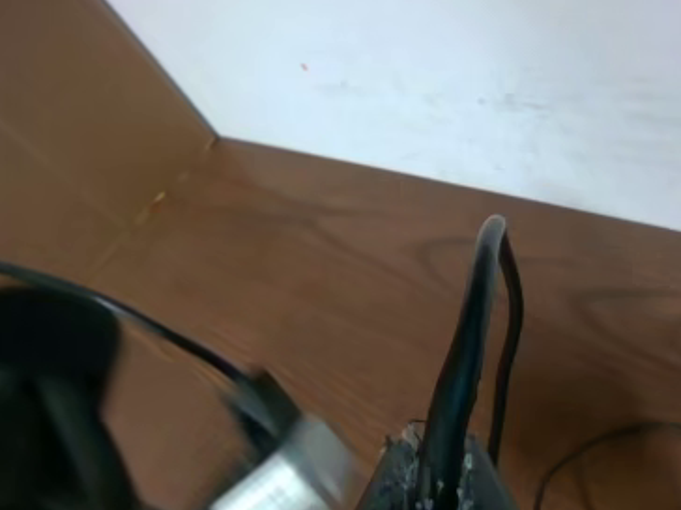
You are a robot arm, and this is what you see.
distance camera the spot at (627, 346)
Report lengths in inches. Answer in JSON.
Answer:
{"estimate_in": 20.1}
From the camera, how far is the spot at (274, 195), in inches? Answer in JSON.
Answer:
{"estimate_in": 35.7}
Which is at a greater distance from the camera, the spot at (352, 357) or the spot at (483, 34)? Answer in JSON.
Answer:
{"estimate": "spot at (352, 357)"}
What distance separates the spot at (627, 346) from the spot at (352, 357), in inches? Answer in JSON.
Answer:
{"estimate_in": 11.2}
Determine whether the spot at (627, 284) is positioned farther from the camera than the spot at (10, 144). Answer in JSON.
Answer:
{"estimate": false}
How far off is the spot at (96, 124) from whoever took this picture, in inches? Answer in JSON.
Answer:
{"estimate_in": 37.7}
